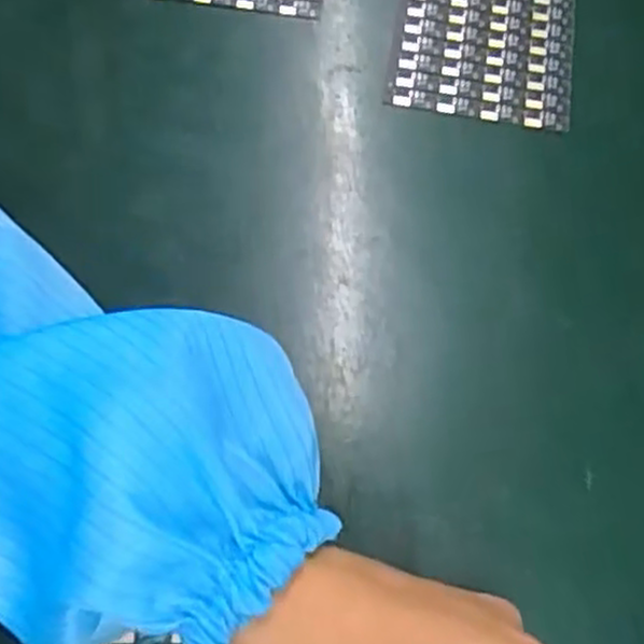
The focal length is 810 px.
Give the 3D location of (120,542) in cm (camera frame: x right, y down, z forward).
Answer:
(-4.9, 5.4, 20.7)

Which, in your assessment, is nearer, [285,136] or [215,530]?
[215,530]

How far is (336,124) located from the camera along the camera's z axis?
356mm

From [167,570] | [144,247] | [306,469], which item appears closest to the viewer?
[167,570]

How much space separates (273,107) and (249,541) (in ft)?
0.674

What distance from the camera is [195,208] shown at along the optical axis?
347 mm

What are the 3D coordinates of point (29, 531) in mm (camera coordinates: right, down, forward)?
(-77, 55, 224)

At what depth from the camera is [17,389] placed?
225 mm

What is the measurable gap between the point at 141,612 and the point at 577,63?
30.3 centimetres

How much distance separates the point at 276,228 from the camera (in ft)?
1.120

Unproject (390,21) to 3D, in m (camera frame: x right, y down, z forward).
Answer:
(0.033, -0.143, 0.374)

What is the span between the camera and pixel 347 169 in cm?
35.0

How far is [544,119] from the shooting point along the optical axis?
0.358 meters

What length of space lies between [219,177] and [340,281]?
72 mm

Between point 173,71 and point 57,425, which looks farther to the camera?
point 173,71

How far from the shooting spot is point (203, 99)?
361 millimetres

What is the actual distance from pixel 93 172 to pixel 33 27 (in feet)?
0.250

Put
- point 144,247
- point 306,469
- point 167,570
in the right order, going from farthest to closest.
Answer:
point 144,247 → point 306,469 → point 167,570

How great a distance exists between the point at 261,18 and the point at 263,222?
0.106 meters

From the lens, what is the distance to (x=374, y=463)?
1.009 feet

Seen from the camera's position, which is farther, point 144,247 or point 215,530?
point 144,247

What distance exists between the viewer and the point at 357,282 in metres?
0.331
